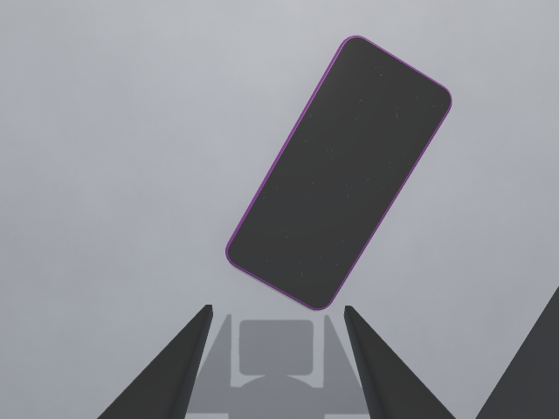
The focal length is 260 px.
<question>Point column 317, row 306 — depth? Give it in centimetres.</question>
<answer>around 16.8 cm</answer>
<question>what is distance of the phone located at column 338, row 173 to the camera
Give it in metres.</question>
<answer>around 0.161 m</answer>
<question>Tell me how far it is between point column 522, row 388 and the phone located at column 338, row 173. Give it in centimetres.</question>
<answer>around 59.2 cm</answer>
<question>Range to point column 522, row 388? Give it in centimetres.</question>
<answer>around 45.7 cm</answer>
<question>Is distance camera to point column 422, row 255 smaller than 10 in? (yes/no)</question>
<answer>yes</answer>
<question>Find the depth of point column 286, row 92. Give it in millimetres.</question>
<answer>around 165 mm</answer>
